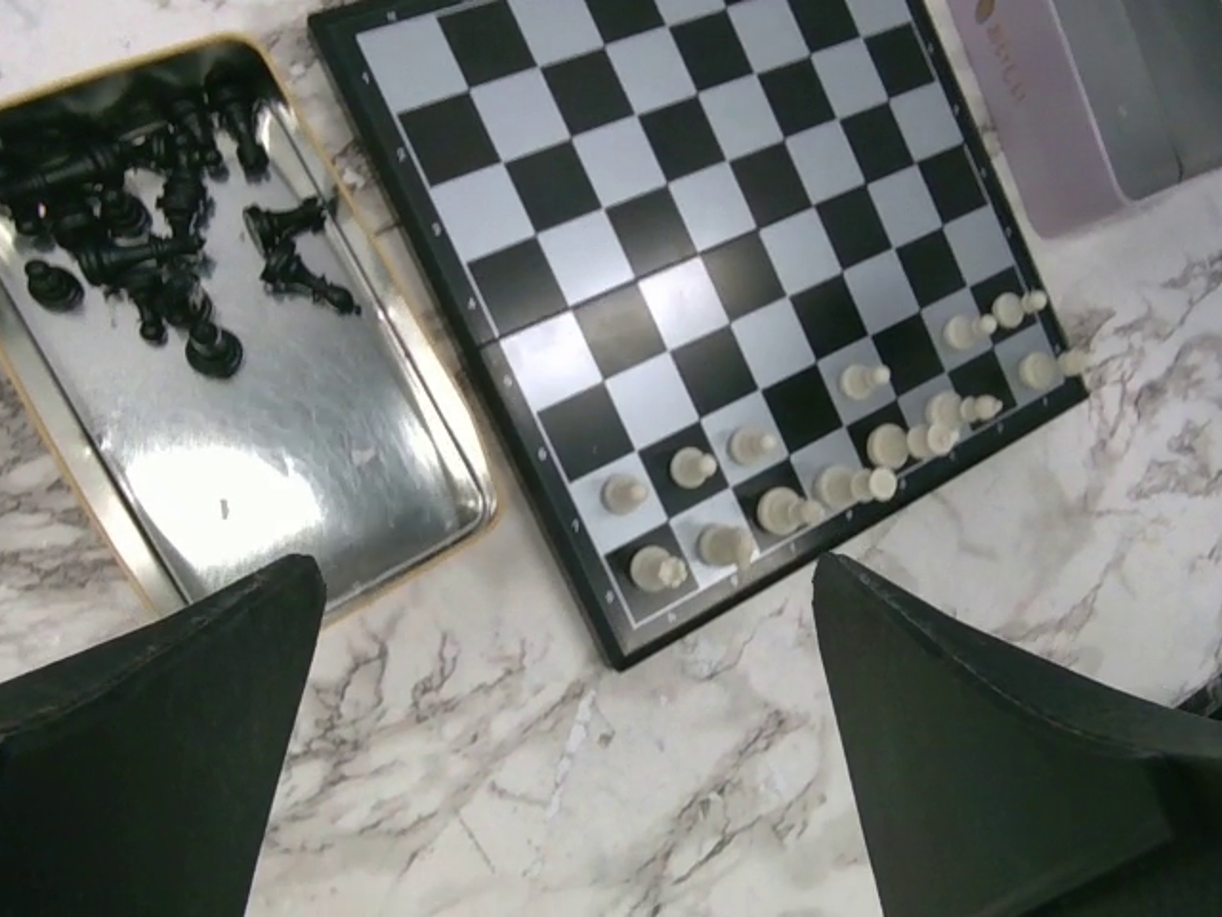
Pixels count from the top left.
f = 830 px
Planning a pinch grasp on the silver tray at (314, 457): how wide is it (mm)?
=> 136 mm
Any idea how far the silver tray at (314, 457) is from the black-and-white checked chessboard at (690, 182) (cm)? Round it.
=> 19 cm
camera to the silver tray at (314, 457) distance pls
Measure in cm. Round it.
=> 32 cm
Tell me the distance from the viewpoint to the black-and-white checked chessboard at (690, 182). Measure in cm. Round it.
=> 36 cm
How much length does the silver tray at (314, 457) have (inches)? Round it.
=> 8 in
